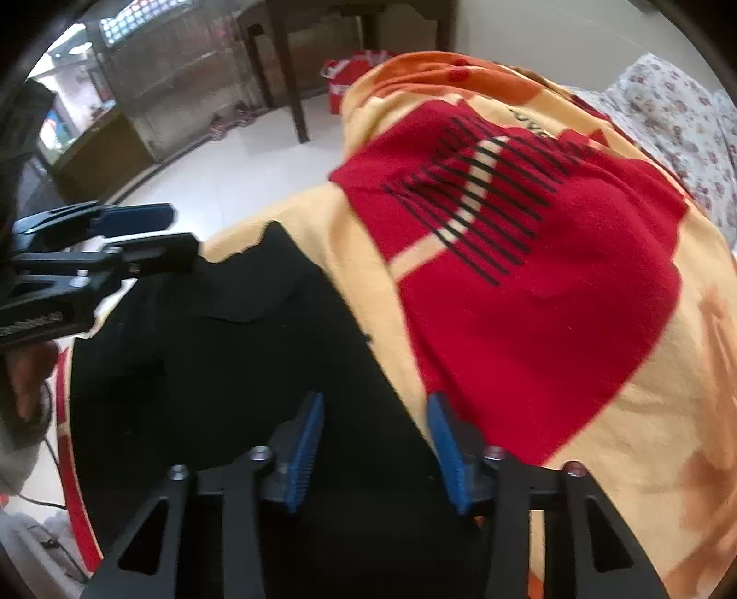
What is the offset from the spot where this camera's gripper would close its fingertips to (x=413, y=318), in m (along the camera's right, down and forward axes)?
(0.020, -0.041, 0.010)

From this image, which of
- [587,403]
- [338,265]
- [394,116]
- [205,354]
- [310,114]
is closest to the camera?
[587,403]

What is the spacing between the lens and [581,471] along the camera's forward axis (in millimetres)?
61

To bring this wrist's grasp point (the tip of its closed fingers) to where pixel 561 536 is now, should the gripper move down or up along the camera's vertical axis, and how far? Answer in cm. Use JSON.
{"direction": "down", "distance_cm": 1.9}

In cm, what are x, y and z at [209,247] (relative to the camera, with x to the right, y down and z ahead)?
(-11.6, -5.8, 17.6)

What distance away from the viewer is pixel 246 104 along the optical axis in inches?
53.81

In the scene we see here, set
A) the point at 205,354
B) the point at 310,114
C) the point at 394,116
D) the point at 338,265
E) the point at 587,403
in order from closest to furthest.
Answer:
the point at 587,403, the point at 205,354, the point at 338,265, the point at 394,116, the point at 310,114

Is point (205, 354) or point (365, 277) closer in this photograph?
point (205, 354)

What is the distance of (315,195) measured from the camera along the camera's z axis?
185 millimetres

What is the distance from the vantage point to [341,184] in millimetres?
185

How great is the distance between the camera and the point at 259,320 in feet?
0.437

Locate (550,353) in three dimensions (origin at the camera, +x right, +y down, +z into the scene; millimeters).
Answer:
(84, 12, 113)

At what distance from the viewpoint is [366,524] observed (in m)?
0.088

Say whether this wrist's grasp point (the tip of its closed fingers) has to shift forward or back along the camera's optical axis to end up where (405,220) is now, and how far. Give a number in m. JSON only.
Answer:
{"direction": "forward", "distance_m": 0.032}

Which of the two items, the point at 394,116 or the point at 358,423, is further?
the point at 394,116

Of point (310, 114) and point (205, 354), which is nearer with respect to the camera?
point (205, 354)

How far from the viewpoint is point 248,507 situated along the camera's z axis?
0.180 ft

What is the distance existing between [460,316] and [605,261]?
0.258 ft

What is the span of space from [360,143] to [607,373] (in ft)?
1.093

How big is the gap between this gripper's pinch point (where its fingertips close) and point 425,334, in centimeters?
4.2

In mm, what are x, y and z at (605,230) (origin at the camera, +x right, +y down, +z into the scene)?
(109, -45, 93)

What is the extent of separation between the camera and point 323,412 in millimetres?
109

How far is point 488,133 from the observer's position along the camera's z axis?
0.128m

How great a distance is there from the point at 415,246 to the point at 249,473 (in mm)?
136

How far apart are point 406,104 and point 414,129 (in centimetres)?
13.7

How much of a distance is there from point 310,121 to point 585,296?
1633 millimetres

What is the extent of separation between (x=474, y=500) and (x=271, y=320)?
0.115 m
